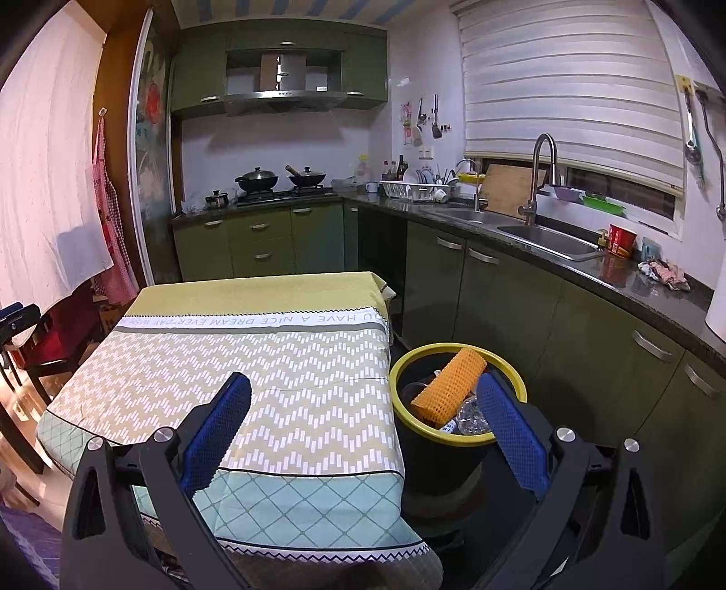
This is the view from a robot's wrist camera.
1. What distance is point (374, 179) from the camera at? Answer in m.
Close to 2.38 meters.
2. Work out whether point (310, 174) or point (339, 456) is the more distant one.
Point (310, 174) is farther.
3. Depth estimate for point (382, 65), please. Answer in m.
About 1.73 meters from the camera.
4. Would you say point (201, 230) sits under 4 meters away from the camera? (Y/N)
Y
